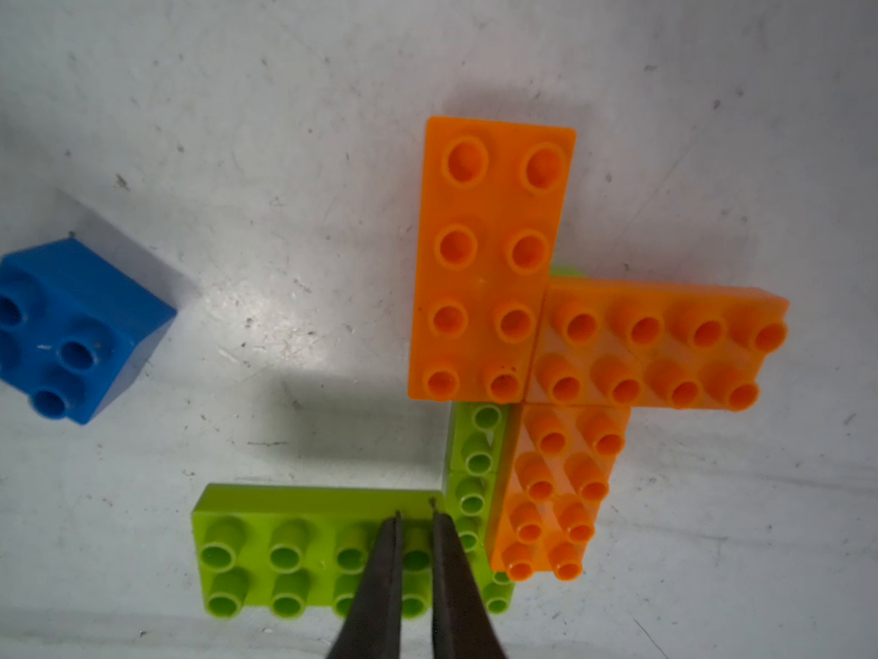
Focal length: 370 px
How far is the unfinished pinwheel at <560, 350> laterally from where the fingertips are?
Around 0.035 m to the right.

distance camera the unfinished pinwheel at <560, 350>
The camera is 0.096 m from the unfinished pinwheel at <560, 350>.

